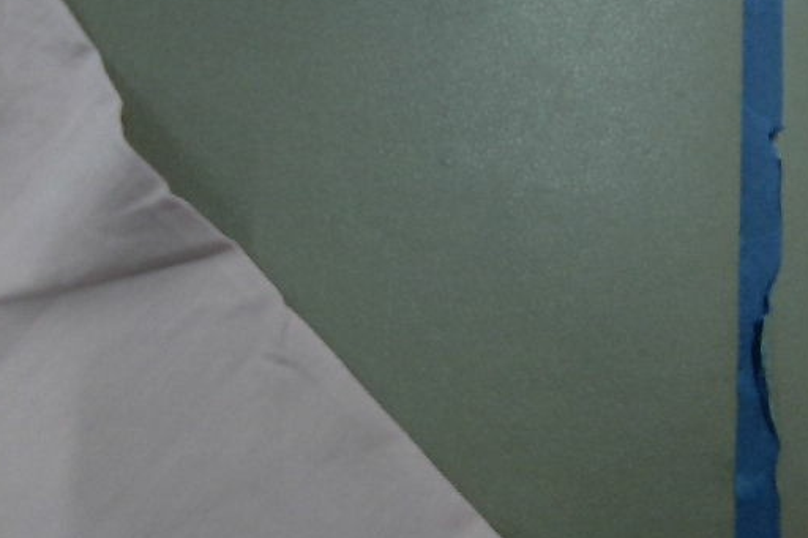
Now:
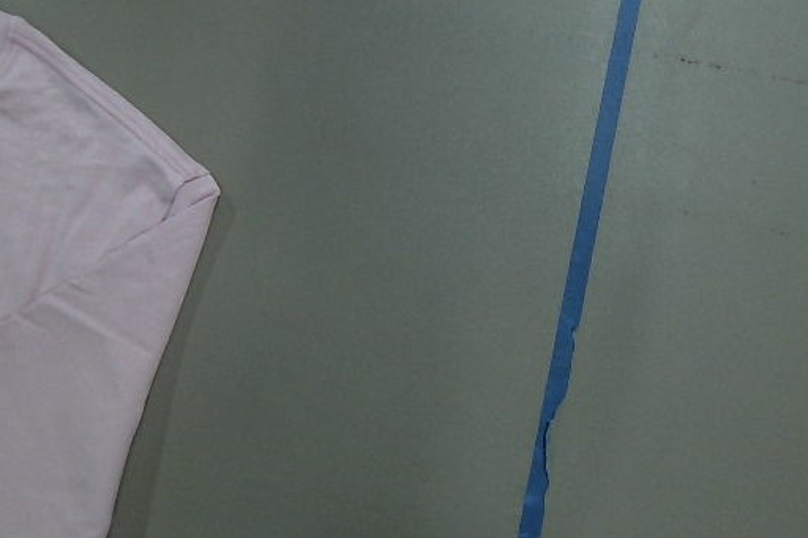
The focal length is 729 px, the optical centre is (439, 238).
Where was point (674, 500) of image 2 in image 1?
out of view
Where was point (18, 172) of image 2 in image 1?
out of view
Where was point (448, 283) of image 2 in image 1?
[513, 74]
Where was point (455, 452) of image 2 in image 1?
[579, 408]
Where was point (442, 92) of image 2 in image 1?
out of view
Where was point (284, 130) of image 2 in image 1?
out of view
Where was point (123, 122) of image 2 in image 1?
out of view
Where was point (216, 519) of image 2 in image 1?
out of view
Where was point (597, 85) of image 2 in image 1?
out of view
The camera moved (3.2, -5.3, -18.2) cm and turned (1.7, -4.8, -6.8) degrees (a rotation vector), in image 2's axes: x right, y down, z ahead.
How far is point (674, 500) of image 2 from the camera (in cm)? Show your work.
In image 1: out of view, so can't triangulate
Estimated depth ≈ 33.2 cm
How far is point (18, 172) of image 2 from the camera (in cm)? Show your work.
In image 1: out of view, so can't triangulate
Estimated depth ≈ 37.0 cm
